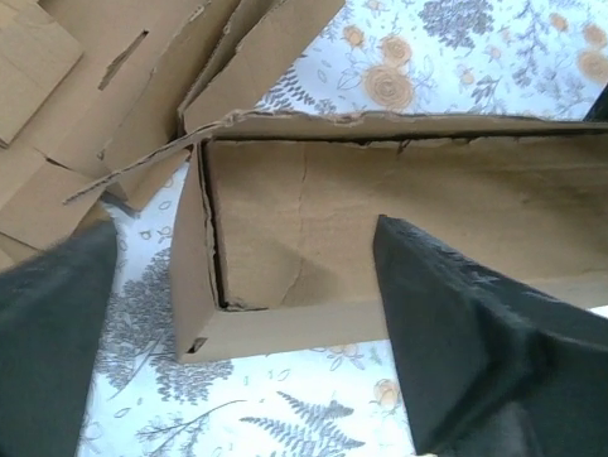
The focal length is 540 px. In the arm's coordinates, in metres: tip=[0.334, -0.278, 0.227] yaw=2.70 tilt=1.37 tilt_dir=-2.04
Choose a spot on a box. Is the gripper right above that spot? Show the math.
Box: at (594, 207)
Going straight down, the gripper lands at: (230, 265)
Gap right in the image ~ 0.140 m
Gap up in the image ~ 0.030 m
Image right, in the arm's axes = (cos(yaw), sin(yaw)) = (cos(2.70), sin(2.70)) = (-0.904, 0.427)
Image up, in the arm's axes = (-sin(yaw), cos(yaw)) = (-0.427, -0.904)
Move = gap right * image right + gap up * image up = 0.140 * (-0.904, 0.427) + 0.030 * (-0.427, -0.904) = (-0.139, 0.033) m
New position = tip + move = (0.334, -0.278) + (-0.139, 0.033) = (0.195, -0.245) m
Length of the move = sqrt((-0.139)**2 + 0.033**2) = 0.143 m
Lined up (within 0.02 m)? 0.143 >= 0.02, so no
